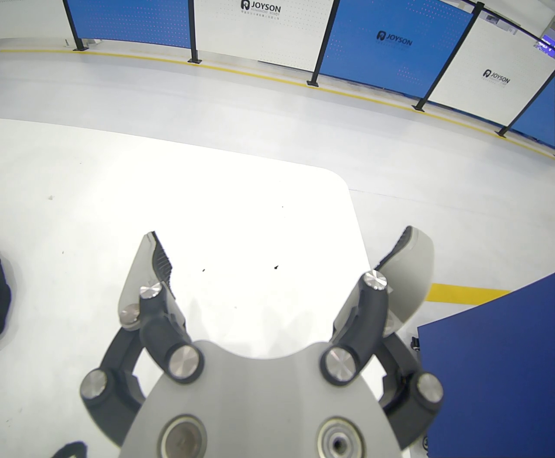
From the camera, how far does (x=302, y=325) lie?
0.232 meters

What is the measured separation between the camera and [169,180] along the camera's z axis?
0.344 metres

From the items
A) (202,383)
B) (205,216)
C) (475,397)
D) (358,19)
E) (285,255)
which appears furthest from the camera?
(358,19)

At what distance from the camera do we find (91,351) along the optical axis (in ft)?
0.615

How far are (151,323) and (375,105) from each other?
296.2cm

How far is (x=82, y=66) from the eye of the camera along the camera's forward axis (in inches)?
76.16

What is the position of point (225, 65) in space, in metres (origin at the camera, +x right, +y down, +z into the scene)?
(-0.520, -1.837, 2.363)

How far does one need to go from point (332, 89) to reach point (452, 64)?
1.407 meters

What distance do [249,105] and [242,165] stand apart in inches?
68.37

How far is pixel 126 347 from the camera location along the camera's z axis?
7.6 centimetres

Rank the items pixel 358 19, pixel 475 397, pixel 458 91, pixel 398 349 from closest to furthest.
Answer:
pixel 398 349
pixel 475 397
pixel 358 19
pixel 458 91

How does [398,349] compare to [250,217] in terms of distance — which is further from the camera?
[250,217]

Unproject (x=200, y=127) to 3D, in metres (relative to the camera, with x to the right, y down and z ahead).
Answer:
(-0.518, -0.702, 1.534)

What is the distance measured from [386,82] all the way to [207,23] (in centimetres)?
210.4

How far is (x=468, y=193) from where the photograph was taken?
159.9cm

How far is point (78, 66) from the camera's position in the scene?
1921 mm

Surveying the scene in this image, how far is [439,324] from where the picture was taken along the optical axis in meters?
0.726

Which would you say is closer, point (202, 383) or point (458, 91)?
point (202, 383)

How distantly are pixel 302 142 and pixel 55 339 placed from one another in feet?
5.520

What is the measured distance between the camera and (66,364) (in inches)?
6.96

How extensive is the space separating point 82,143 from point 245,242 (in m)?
0.360

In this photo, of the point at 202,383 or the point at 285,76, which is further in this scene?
the point at 285,76

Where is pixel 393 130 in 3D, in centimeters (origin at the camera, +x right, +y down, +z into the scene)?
(125.9, -93.1, 203.9)
